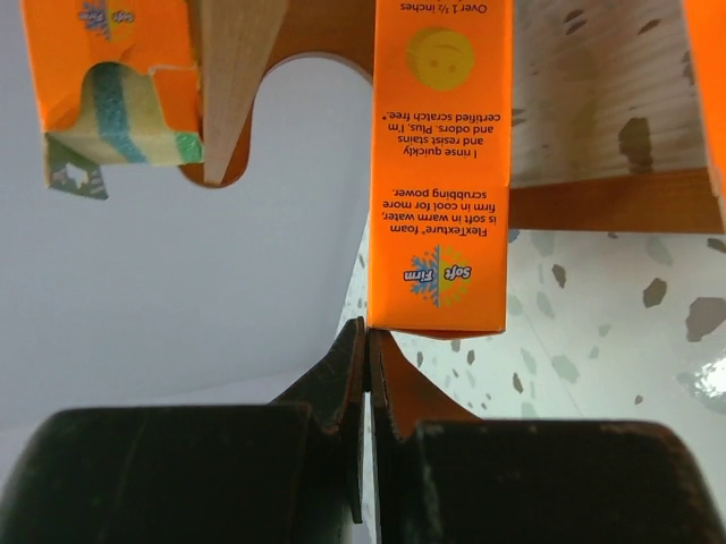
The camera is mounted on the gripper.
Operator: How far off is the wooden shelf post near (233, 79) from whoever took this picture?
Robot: 92 millimeters
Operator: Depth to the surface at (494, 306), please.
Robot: 125 millimeters
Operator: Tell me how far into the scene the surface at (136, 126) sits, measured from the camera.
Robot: 144 millimeters
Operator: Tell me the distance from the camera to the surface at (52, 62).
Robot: 133 millimeters
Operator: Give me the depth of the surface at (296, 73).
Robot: 342 millimeters
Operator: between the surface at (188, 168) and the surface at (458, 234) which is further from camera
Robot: the surface at (188, 168)
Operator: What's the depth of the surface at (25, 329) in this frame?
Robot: 519 millimeters
